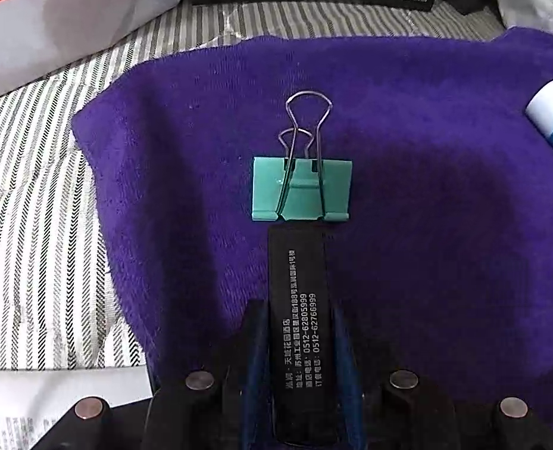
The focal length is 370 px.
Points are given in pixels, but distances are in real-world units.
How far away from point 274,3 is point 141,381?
0.27 metres

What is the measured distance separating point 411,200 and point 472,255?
0.04m

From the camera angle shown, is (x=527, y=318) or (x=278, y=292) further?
(x=527, y=318)

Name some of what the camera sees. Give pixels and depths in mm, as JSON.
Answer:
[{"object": "purple towel", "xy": [454, 257], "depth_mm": 154}, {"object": "teal binder clip", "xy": [302, 188], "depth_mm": 150}]

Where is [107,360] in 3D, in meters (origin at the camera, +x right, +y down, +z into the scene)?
(-0.070, 0.055, 0.131)

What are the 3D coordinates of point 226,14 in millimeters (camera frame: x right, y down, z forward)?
(-40, -158, 241)

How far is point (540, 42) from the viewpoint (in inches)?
8.10

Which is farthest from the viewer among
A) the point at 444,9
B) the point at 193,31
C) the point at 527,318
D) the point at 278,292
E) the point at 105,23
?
the point at 444,9

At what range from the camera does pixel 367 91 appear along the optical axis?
18.8 cm

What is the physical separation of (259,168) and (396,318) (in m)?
0.08

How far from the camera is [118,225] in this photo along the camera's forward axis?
0.12 meters

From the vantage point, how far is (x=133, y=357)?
0.436 feet

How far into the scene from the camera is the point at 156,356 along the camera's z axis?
100 millimetres

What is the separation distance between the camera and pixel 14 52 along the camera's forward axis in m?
0.16

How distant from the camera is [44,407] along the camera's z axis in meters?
0.12

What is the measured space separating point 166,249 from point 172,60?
0.09 m

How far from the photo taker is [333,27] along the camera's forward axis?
24.0 centimetres

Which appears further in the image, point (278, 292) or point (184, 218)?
point (184, 218)
